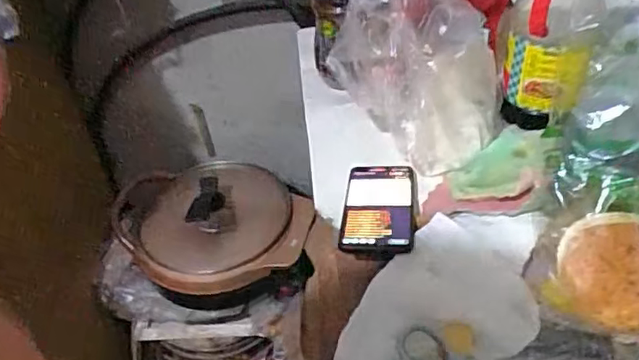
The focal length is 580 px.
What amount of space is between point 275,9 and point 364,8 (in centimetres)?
52.7

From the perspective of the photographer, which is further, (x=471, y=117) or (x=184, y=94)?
(x=184, y=94)

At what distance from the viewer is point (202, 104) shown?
127.5 centimetres

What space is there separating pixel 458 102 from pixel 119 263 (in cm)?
85.0

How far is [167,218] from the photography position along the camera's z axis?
1236 mm

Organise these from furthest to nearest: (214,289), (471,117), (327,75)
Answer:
(214,289) > (327,75) > (471,117)

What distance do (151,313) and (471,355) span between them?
78.8cm

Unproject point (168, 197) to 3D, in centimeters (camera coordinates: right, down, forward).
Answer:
(-32.3, 3.8, 123.1)

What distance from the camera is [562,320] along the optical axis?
20.14 inches

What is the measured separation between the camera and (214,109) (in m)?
1.28

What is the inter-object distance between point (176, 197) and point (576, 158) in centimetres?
90.7

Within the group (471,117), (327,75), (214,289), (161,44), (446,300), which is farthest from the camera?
(161,44)

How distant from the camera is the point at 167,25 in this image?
116.6 cm

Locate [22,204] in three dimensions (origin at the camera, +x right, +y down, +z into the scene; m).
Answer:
(-0.641, 0.052, 1.242)

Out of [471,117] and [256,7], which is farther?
[256,7]

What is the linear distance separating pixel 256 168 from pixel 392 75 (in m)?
0.68

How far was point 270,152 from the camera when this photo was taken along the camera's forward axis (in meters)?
1.30

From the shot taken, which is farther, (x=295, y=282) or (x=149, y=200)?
(x=149, y=200)

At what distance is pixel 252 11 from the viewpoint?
1.07 m

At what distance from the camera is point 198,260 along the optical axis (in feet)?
3.98

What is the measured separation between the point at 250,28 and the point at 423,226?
68.9 centimetres

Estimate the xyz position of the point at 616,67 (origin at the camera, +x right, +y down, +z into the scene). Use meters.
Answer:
(0.238, -0.090, 0.465)

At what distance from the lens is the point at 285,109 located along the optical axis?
1.24 m
